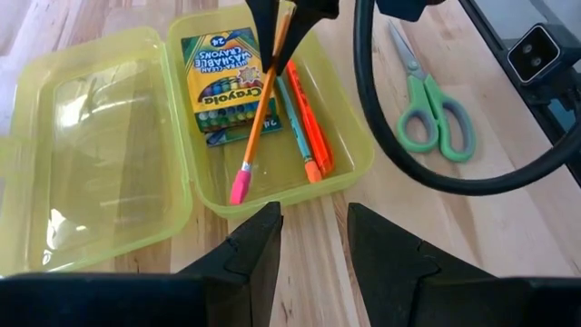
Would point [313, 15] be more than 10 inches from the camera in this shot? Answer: No
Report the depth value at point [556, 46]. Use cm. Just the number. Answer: 27.0
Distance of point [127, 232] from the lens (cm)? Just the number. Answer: 22.1
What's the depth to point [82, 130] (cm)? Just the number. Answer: 26.4
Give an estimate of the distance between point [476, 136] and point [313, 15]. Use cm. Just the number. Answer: 19.2
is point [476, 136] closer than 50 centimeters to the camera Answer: Yes
